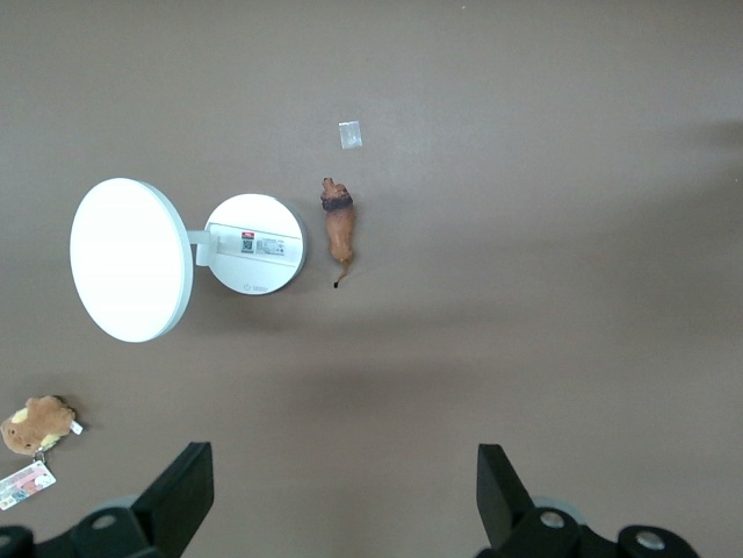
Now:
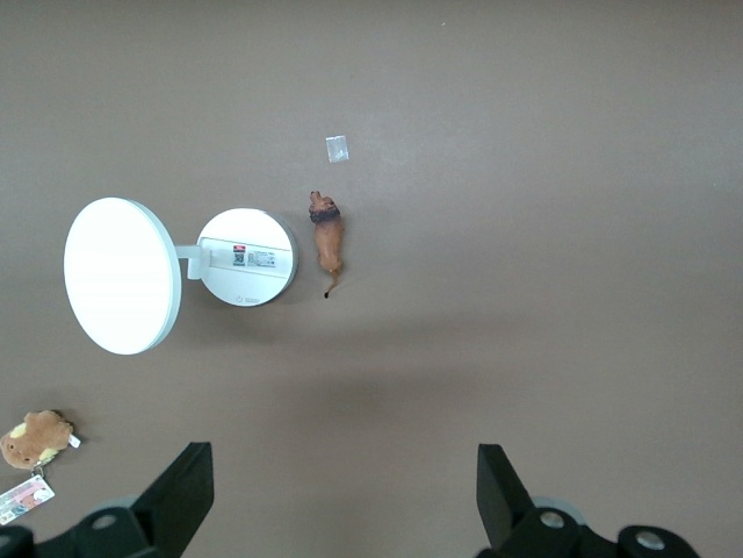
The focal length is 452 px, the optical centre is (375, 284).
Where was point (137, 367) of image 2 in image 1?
[141, 355]
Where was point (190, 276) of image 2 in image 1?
[198, 262]
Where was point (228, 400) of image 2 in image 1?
[233, 390]
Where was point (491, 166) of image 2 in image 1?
[508, 157]
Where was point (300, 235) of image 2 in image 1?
[310, 223]
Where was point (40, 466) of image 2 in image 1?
[41, 452]
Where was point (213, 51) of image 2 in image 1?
[224, 31]
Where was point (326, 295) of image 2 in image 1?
[336, 285]
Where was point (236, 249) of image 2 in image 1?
[244, 236]
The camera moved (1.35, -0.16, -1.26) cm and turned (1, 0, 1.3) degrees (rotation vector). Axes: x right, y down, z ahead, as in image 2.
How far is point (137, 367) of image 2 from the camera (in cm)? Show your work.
Match in image 1: (141, 355)
Lens distortion: small
Without the rotation = (141, 355) rotated by (-1, 0, -1.3) degrees = (142, 368)
Parallax in x = 142 − 137 = 5 px, too small to triangulate
Depth by eye ≈ 59.1 cm
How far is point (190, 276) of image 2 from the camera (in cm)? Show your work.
Match in image 1: (198, 262)
Lens distortion: small
Without the rotation = (198, 262) rotated by (-1, 0, -1.3) degrees = (198, 274)
Parallax in x = 198 − 190 = 8 px, too small to triangulate
Depth by eye ≈ 44.9 cm
